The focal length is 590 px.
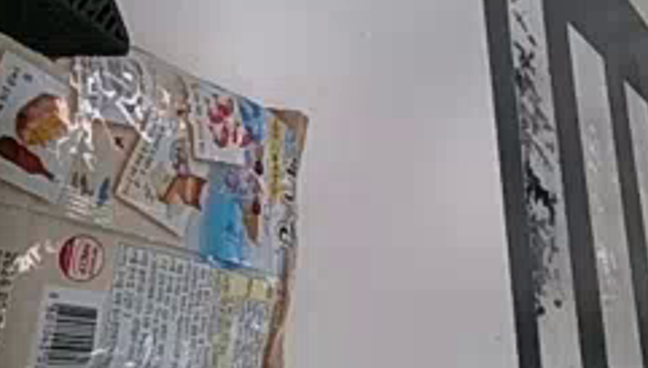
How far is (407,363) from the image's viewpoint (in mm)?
395

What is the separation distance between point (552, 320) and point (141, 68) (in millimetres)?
2376

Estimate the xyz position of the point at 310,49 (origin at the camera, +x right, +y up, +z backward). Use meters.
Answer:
(-0.009, 0.089, -0.397)

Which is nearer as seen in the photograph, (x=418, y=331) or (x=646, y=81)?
(x=418, y=331)

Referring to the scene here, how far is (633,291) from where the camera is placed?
3121 millimetres

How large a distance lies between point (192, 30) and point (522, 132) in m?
2.332

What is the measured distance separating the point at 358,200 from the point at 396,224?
42 millimetres

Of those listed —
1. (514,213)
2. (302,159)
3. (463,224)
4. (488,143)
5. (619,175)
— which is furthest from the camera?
(619,175)

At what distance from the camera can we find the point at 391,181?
0.429 metres

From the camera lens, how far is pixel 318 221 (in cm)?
36.4

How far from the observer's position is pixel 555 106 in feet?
9.249

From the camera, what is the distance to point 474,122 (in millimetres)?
541

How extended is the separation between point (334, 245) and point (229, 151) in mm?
127

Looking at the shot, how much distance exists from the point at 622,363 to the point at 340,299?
2.962m

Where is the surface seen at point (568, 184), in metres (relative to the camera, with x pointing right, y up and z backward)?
(1.166, 0.000, -2.737)

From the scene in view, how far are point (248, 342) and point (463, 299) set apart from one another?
25.4cm

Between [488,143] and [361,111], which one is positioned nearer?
[361,111]

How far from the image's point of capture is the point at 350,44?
1.418ft

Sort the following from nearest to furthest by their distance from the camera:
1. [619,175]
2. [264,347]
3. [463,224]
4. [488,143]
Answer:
1. [264,347]
2. [463,224]
3. [488,143]
4. [619,175]

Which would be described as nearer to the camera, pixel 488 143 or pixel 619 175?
pixel 488 143

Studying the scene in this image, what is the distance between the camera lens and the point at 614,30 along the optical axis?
387.5 cm

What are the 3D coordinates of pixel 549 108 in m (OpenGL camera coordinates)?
(1.073, 0.356, -2.753)

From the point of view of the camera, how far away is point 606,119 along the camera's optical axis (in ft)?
11.050
